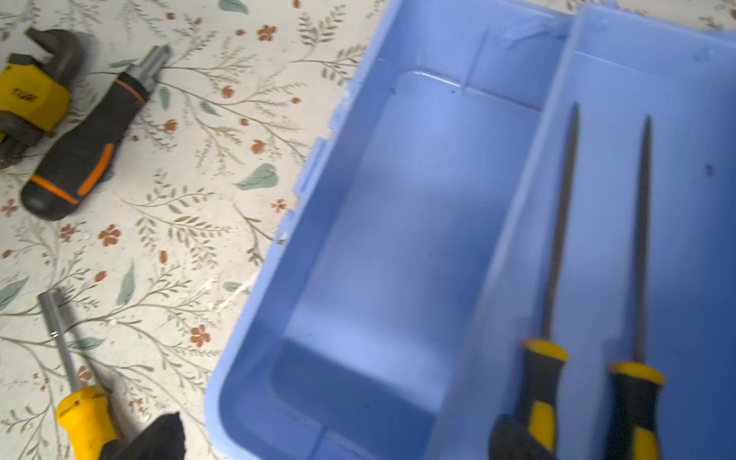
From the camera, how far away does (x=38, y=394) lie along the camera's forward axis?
0.226 meters

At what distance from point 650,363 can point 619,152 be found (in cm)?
9.1

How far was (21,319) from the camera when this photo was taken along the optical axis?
23.9 cm

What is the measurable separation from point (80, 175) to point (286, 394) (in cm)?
20.9

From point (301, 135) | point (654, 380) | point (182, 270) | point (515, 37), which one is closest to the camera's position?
point (654, 380)

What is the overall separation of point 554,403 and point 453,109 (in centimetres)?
19.6

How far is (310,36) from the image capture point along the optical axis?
0.976 feet

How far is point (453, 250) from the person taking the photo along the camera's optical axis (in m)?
0.248

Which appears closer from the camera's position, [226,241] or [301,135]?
[226,241]

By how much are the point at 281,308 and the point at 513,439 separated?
0.504 feet

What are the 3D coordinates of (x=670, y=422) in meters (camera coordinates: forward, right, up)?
(0.155, 0.121, -0.073)

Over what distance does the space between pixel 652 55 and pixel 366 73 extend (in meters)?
0.140

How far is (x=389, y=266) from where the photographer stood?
0.245 metres

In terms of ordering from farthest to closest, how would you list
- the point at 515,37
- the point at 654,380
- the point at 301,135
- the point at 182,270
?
1. the point at 301,135
2. the point at 182,270
3. the point at 515,37
4. the point at 654,380

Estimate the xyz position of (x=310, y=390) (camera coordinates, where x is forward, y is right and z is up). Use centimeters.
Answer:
(22.5, -3.8, -9.7)

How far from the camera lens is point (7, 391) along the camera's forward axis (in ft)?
0.742

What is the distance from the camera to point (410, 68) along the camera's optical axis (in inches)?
10.99

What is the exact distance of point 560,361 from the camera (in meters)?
0.153

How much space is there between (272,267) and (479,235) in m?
0.145

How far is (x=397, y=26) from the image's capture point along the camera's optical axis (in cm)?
22.5

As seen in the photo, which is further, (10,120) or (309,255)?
(10,120)

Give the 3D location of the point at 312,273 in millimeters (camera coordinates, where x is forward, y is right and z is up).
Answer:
(243, -40, -28)
